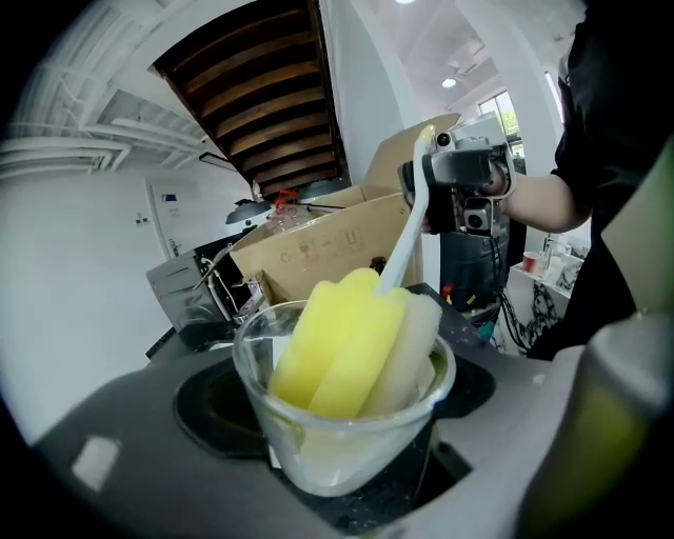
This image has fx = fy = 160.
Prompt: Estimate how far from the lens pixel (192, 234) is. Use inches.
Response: 77.7 in

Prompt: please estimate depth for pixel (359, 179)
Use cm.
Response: 162.6 cm

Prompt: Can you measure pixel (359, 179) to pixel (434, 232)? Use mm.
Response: 1722 mm

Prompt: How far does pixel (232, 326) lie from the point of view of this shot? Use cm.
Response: 47.2 cm

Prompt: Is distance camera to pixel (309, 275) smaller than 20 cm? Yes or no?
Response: No

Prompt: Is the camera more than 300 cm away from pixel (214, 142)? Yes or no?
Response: No

